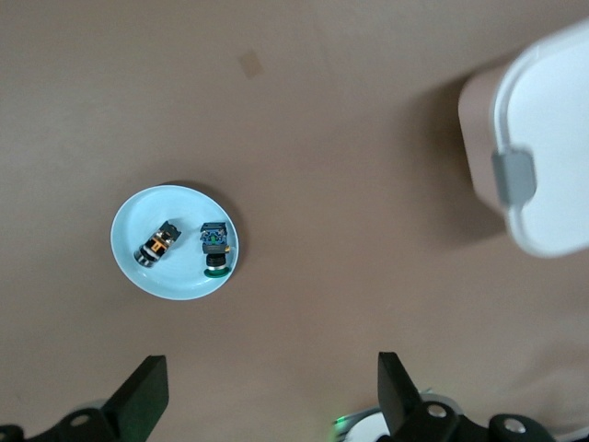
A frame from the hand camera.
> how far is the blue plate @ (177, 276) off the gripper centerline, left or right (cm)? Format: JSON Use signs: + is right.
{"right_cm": -18.0}
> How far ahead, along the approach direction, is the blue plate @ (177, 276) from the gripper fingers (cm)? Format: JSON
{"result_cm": 39.3}
